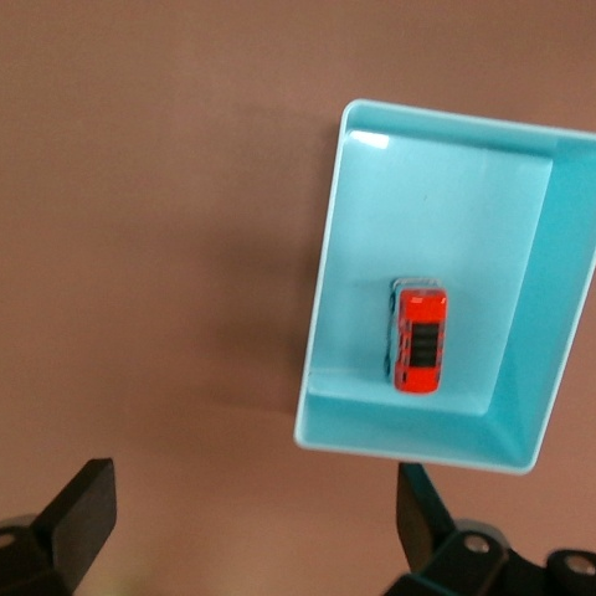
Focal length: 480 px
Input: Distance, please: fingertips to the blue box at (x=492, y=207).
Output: roughly 436 millimetres
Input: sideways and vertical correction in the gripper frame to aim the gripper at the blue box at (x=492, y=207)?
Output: 225 millimetres to the right, 116 millimetres up
